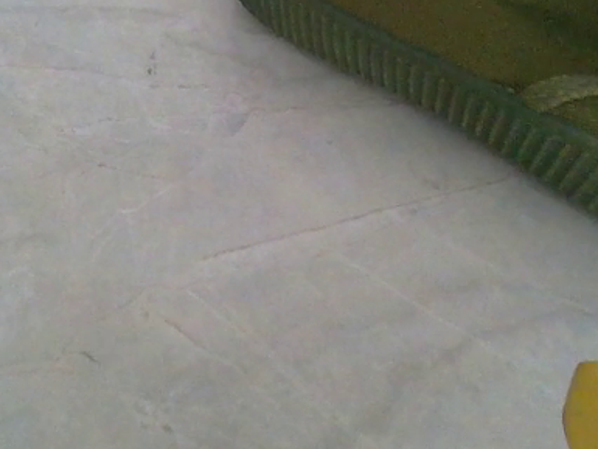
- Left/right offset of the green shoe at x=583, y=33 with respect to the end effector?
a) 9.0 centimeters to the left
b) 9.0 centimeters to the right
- b
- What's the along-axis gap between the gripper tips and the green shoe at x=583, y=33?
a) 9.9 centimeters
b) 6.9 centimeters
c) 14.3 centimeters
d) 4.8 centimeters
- a
